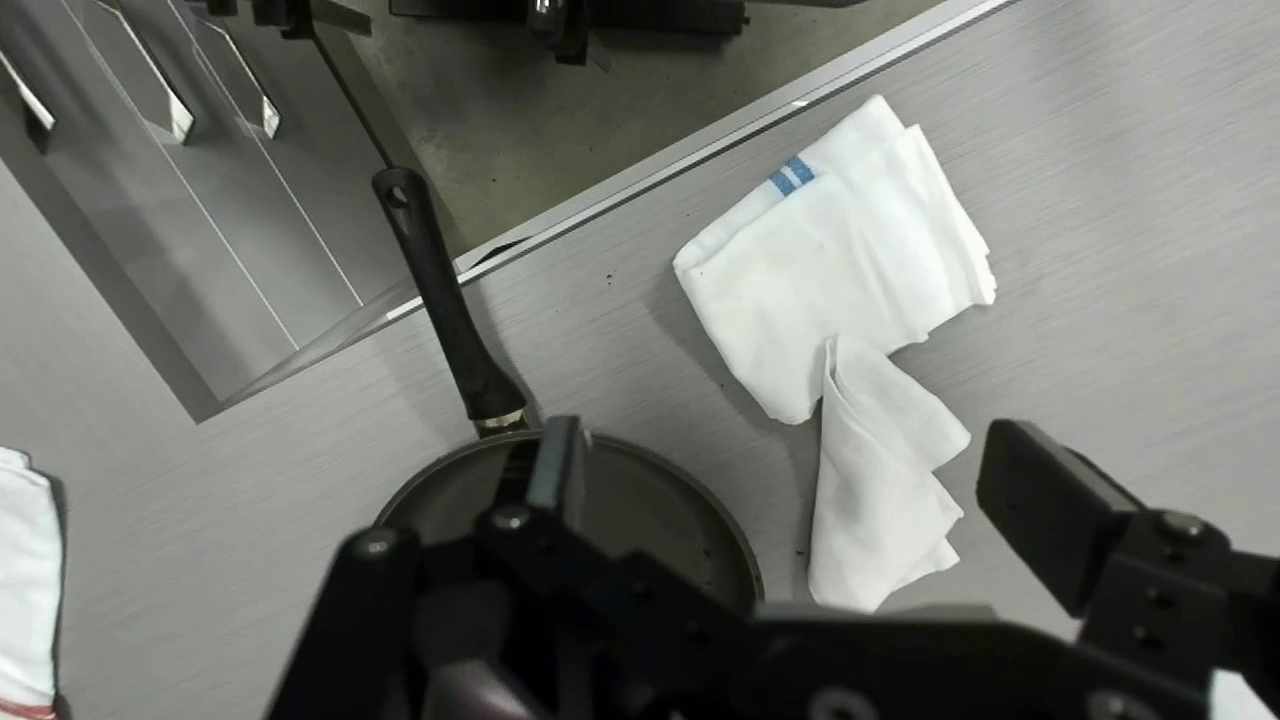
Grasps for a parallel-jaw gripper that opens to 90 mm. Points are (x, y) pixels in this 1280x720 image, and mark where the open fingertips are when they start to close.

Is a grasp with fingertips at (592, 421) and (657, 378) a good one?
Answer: No

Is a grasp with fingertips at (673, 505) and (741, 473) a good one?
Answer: Yes

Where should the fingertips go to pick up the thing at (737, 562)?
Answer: [[689, 528], [750, 485]]

